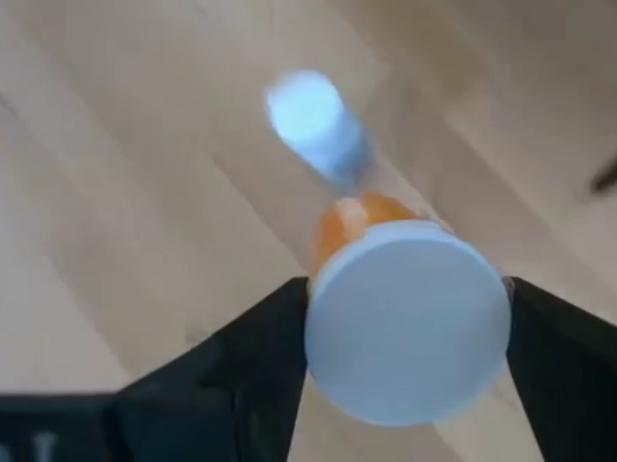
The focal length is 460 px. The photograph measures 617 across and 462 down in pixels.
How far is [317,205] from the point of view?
0.314 metres

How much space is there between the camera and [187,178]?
0.341m

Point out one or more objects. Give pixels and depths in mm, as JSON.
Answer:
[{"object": "white cap", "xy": [326, 340], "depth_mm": 95}, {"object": "white bottle", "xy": [316, 121], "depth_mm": 232}]

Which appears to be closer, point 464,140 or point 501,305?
point 501,305

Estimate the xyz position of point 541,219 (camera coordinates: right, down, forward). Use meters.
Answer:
(0.152, -0.008, 0.277)

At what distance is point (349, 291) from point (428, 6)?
0.945 feet

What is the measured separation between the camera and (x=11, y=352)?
36.0cm

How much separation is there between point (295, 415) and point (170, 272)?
26.3 cm

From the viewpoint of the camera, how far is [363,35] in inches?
12.57

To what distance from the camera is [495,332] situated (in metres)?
0.095

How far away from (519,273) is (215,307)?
0.206m

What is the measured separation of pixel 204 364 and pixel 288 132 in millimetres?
182

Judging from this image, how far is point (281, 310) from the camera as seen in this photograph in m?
0.086

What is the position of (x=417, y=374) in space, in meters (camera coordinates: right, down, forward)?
(0.024, 0.032, 0.098)

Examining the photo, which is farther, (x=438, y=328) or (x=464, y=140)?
(x=464, y=140)

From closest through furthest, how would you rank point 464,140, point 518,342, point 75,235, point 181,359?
1. point 181,359
2. point 518,342
3. point 464,140
4. point 75,235

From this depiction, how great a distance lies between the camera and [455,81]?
0.300m

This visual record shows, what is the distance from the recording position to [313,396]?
0.992 feet
